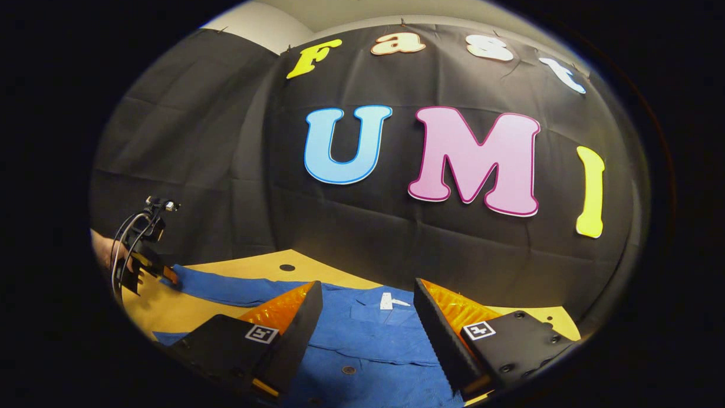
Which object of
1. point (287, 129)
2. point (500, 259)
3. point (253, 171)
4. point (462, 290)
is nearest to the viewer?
point (500, 259)

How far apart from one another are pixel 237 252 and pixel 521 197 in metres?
1.112

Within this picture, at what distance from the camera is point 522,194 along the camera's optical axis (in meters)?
0.339

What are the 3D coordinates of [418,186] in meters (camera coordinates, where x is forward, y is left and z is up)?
(0.473, -0.145, 0.054)

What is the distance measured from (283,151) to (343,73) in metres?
0.442

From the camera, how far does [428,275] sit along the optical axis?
0.480m

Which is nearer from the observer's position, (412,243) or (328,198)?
(412,243)

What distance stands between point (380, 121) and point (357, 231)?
38.6cm

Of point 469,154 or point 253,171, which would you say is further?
point 253,171

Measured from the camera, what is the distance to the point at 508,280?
1.193 ft

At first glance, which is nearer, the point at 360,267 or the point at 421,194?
the point at 421,194

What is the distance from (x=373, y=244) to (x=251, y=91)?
985mm

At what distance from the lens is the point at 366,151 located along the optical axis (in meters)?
0.534

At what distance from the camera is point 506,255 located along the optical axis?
369 mm

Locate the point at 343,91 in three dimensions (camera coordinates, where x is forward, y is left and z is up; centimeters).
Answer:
(57.3, 7.1, 46.6)

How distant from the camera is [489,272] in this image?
0.394 metres

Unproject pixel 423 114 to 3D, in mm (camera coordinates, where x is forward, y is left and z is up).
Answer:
(454, -169, 285)

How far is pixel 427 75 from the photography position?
1.468ft

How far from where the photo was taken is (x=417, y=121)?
0.466 meters

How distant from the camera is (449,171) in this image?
433 millimetres

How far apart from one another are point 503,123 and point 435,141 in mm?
210

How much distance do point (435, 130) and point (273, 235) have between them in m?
0.800

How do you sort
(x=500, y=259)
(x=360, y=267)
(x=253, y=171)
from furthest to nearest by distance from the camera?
(x=253, y=171), (x=360, y=267), (x=500, y=259)
